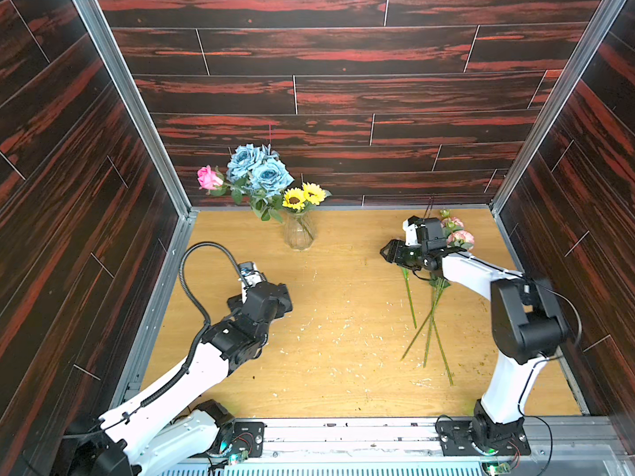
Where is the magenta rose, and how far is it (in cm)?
(208, 179), 74.4 cm
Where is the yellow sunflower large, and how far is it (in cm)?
(293, 198), 96.4 cm
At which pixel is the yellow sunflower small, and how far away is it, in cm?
(314, 193), 96.2 cm
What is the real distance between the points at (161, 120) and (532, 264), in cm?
124.5
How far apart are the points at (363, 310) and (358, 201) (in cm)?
44.4
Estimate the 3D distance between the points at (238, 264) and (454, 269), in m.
0.460
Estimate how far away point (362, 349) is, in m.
0.889
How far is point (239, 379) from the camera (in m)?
0.844
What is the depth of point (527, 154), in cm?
104.4
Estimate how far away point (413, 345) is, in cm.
89.8
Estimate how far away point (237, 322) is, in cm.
61.6
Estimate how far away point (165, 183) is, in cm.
112.8
